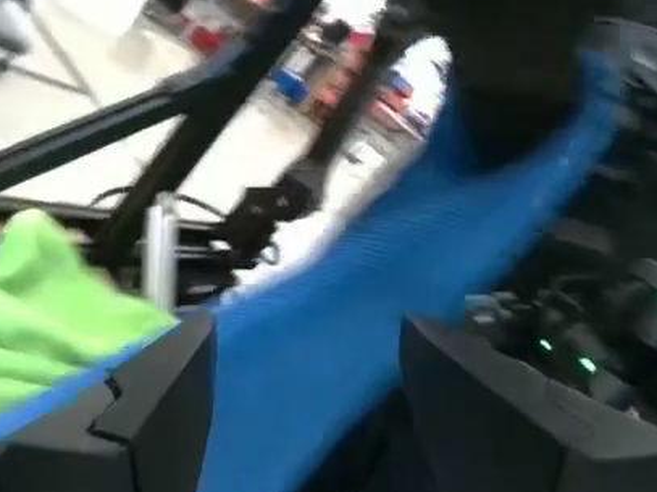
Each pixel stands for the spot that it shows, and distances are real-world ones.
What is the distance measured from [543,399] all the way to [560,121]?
8.7 centimetres

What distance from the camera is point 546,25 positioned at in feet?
0.395

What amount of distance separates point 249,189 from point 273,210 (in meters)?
0.045

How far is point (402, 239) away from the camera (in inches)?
6.28

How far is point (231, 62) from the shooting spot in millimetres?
421

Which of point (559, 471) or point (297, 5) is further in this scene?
point (297, 5)

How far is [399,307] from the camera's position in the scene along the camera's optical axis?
0.162 m

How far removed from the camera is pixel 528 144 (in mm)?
143

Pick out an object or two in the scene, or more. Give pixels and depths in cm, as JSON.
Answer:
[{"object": "blue towel", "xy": [388, 273], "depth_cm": 16.0}]

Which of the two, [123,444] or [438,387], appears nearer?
[123,444]

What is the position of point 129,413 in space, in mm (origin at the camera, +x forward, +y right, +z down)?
(62, -24, 21)

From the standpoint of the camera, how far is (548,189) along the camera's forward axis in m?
0.143

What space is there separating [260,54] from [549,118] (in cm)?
33.7

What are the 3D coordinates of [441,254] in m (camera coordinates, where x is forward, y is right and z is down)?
(0.156, 0.032, 0.002)

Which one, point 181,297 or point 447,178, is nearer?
point 447,178

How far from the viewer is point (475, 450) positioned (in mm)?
80

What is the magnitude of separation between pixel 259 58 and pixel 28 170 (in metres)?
0.203

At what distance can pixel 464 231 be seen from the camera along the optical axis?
0.503 ft
